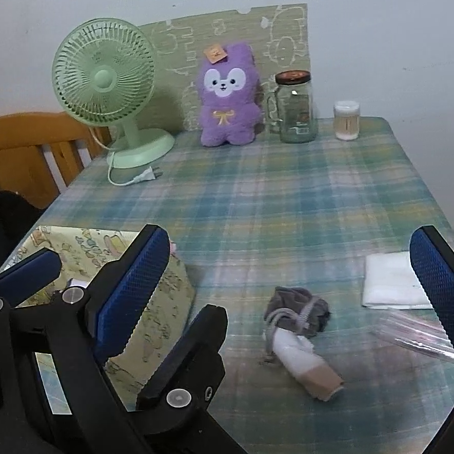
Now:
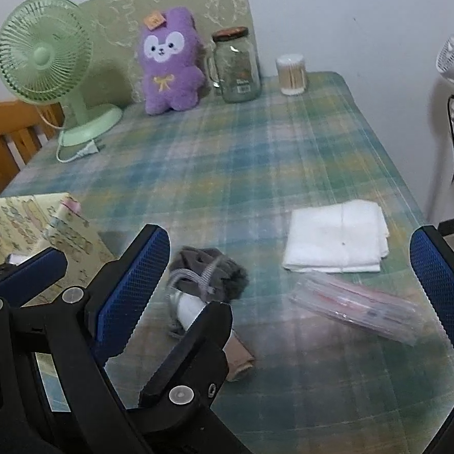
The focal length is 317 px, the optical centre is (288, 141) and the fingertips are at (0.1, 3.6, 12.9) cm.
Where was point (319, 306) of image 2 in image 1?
[396, 337]
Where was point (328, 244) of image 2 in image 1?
[401, 286]
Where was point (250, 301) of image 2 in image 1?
[333, 333]
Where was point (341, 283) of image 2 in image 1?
[413, 318]
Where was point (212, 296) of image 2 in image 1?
[307, 330]
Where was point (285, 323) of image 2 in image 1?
[366, 351]
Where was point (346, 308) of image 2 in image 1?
[418, 338]
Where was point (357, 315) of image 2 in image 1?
[428, 344]
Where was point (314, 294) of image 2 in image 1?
[391, 327]
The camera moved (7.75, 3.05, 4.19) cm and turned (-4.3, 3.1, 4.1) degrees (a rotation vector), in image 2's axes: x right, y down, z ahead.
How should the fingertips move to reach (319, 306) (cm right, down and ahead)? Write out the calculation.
In image 1: (396, 337)
Lens distortion: too large to triangulate
Depth ≈ 22.7 cm
Right of the camera ≈ 2.5 cm
Down from the camera ≈ 13.2 cm
Offset = (right, down, depth) - fingertips = (2.5, 13.2, 22.7) - (0.1, 3.6, 12.9) = (2.4, 9.6, 9.8) cm
Between the fingers? no
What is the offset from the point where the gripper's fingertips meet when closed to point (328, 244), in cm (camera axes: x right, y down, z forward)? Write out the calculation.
In image 1: (401, 286)
Lens distortion: too large to triangulate
Depth ≈ 26.8 cm
Right of the camera ≈ 3.5 cm
Down from the camera ≈ 9.1 cm
Offset = (right, down, depth) - fingertips = (3.5, 9.1, 26.8) - (0.1, 3.6, 12.9) = (3.4, 5.5, 13.9) cm
Between the fingers? no
